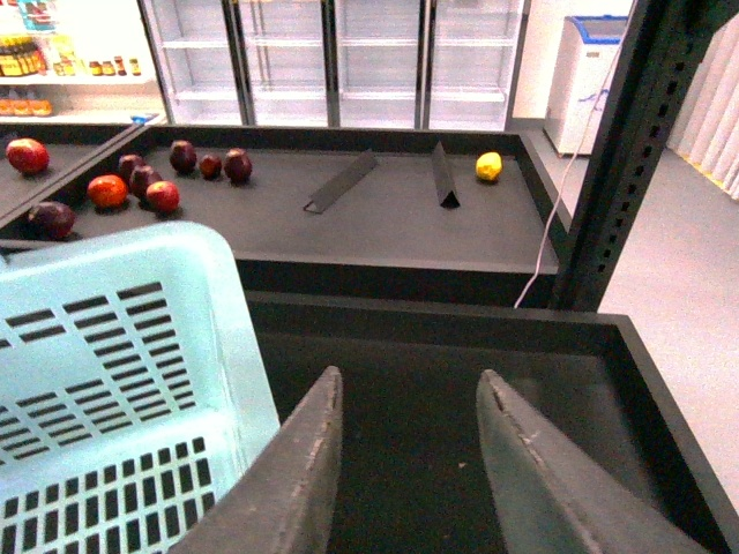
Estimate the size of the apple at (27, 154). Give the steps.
True span ≈ 10.3 cm
Edges: (27, 139), (27, 176)
Apparent span = 176 - 139 = 37 px
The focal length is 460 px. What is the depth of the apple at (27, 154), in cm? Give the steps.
Depth = focal length * true span / apparent span = 460 * 10.3 / 37 = 128.1 cm
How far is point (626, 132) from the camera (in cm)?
55.7
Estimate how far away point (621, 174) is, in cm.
57.5
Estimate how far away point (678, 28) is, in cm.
46.4
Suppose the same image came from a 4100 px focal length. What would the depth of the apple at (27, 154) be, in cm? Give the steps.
Depth = focal length * true span / apparent span = 4100 * 10.3 / 37 = 1141.4 cm
